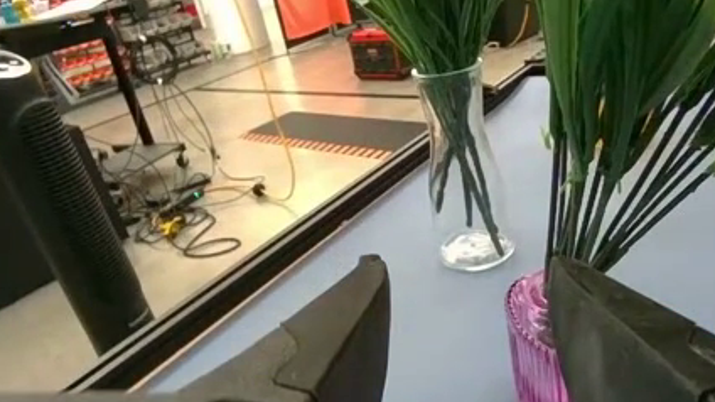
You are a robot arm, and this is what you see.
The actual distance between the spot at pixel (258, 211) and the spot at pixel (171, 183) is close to 0.83 m.
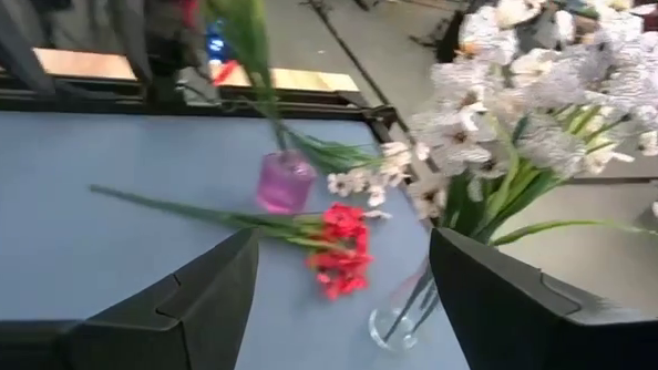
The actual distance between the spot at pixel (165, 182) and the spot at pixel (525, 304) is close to 0.47 m.
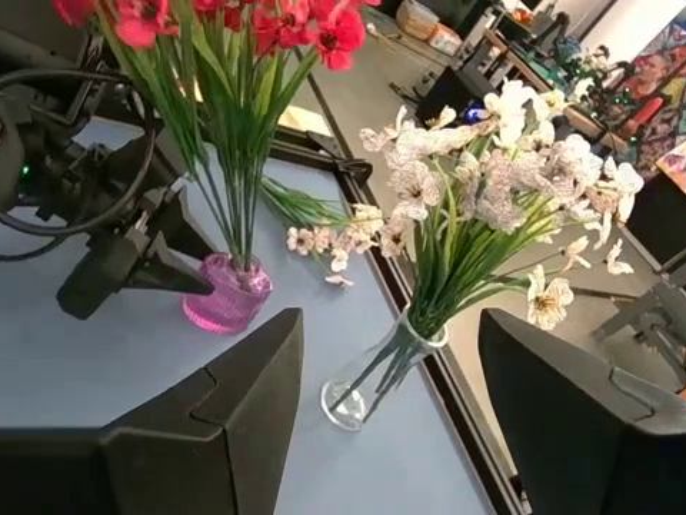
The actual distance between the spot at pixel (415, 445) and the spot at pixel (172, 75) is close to 0.41 m.
